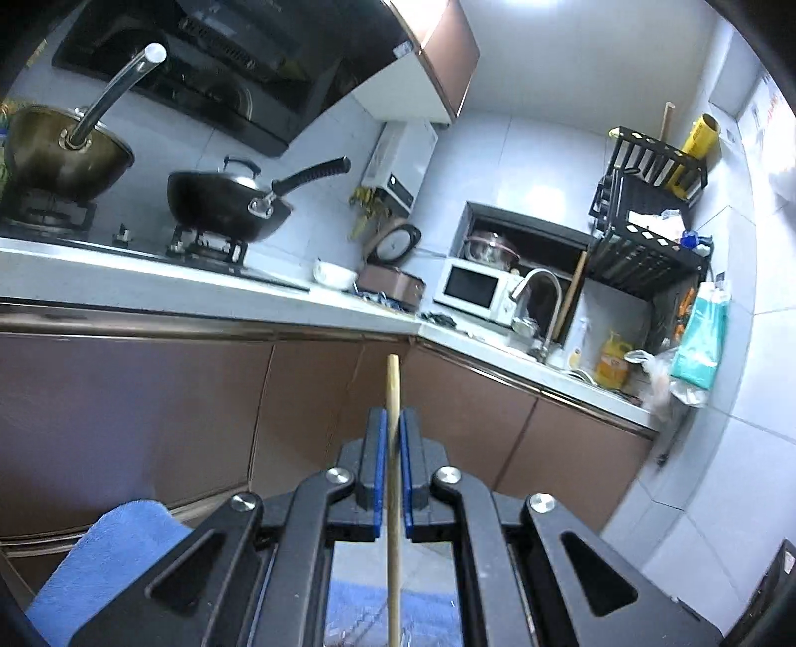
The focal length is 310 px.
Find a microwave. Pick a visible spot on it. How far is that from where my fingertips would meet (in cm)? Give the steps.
Where the fingertips would meet: at (393, 414), depth ≈ 13.1 cm
Microwave: at (473, 288), depth ≈ 144.3 cm
Forward = object depth - fingertip depth = 144.3 - 13.1 = 131.2 cm
Right of the fingertips ≈ 38.9 cm
Down from the fingertips ≈ -26.0 cm
Total distance = sqrt(forward^2 + right^2 + down^2) = sqrt(131.2^2 + 38.9^2 + (-26.0)^2) = 139.3 cm
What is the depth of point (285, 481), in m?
0.631
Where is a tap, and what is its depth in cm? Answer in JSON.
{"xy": [521, 293], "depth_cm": 112.3}
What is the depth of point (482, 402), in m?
0.904
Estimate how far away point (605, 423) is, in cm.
72.9
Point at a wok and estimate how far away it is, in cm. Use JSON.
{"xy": [225, 203], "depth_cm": 47.3}
